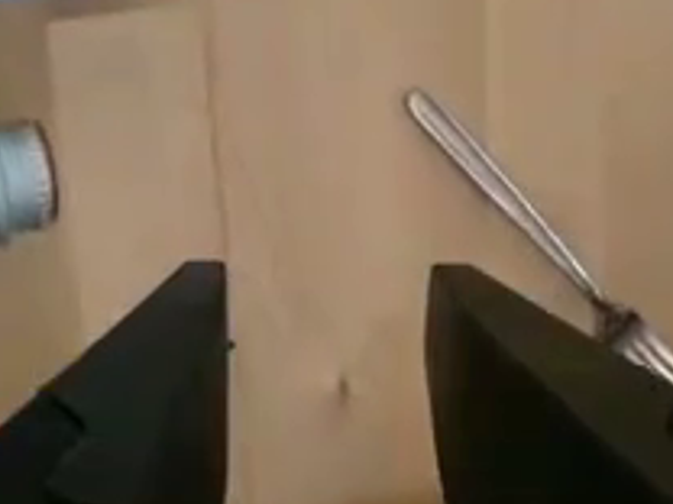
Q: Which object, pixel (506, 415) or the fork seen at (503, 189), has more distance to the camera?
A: The fork seen at (503, 189).
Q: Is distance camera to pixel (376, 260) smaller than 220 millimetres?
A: No.
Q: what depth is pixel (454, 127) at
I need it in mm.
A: About 348 millimetres.
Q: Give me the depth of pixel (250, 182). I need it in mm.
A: About 321 millimetres.
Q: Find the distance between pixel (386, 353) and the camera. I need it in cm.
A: About 36.1 centimetres.
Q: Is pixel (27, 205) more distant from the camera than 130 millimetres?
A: Yes.
